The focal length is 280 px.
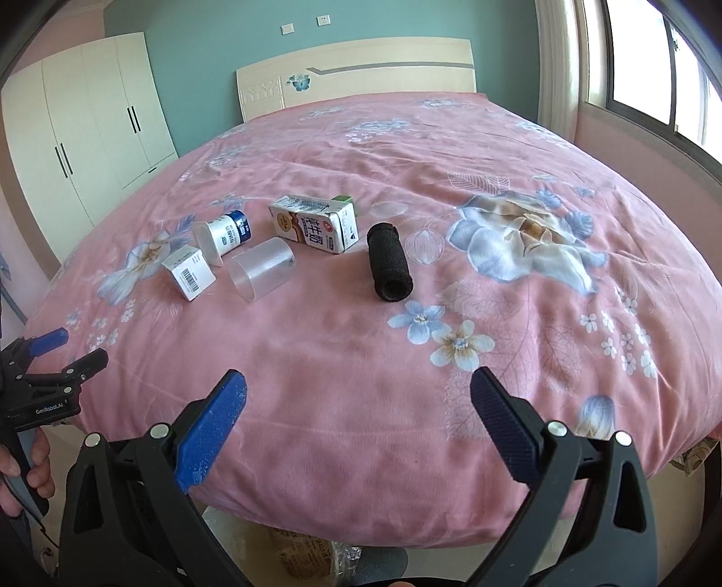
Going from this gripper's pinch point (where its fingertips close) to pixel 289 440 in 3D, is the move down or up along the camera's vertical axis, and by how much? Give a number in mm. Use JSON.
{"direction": "down", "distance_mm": 62}

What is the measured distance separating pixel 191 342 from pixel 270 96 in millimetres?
2166

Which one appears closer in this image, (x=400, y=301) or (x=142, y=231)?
(x=400, y=301)

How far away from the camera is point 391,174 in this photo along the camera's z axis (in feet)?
1.47

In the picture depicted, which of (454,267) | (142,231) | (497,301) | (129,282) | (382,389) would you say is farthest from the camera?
(142,231)

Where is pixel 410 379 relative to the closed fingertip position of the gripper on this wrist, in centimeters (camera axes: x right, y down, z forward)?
(3.6, 2.1, 5.5)

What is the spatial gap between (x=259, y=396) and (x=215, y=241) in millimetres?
206

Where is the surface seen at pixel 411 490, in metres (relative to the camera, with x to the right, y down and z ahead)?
(0.034, 0.125, 0.144)

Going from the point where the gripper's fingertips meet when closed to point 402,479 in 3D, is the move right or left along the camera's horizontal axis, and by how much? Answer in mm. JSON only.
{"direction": "right", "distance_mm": 27}

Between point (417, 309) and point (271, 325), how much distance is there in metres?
0.13

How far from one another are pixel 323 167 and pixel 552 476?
23.61 inches

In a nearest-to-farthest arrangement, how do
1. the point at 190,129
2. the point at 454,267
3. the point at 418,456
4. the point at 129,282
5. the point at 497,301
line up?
the point at 418,456 → the point at 497,301 → the point at 454,267 → the point at 129,282 → the point at 190,129

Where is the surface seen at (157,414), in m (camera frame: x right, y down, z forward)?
(-0.182, 0.107, 0.186)

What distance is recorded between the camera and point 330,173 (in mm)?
489

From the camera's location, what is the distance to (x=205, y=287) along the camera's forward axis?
28.9cm

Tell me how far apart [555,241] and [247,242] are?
1.322 feet

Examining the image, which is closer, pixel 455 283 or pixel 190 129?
pixel 455 283

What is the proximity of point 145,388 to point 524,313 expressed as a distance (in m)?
0.36

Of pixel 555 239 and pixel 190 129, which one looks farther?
pixel 190 129

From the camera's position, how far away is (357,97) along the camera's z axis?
1522 millimetres

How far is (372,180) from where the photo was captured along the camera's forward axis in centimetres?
44.5

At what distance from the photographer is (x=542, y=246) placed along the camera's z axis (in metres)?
0.27

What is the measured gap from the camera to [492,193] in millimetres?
352

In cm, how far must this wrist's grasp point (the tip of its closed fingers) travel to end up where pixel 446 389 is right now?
7.9

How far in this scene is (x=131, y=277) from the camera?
345 millimetres

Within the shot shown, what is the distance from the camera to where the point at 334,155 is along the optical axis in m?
0.58

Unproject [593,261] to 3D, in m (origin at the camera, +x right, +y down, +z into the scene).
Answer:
(0.283, -0.042, 0.241)
